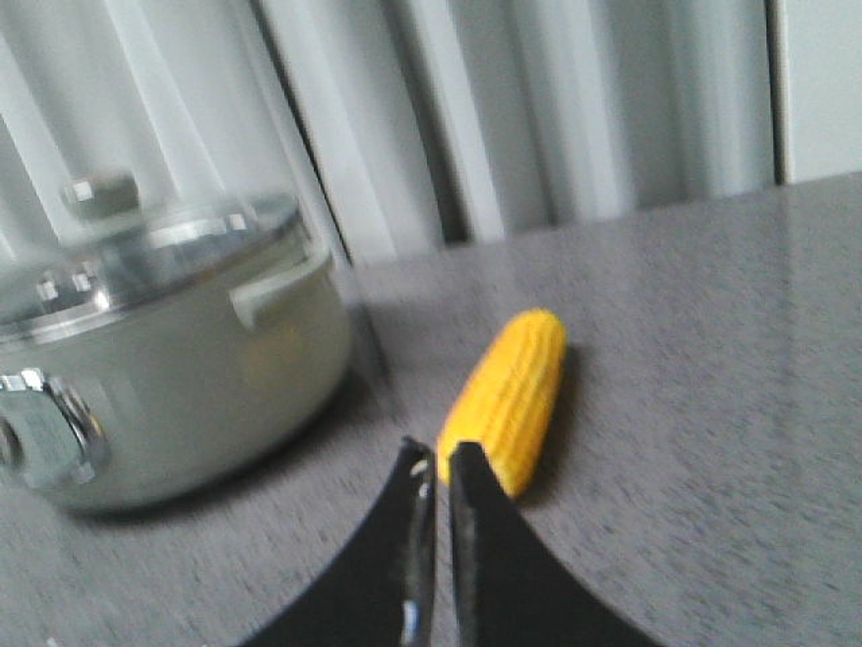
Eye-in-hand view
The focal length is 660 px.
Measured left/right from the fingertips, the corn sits 3.6 cm right.
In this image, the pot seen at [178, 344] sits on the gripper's left.
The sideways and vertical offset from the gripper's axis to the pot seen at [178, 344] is 13.4 cm left and 7.0 cm down.
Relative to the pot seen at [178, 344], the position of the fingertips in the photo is lower.
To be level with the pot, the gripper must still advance 22.6 cm.
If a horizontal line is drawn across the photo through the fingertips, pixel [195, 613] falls below it.
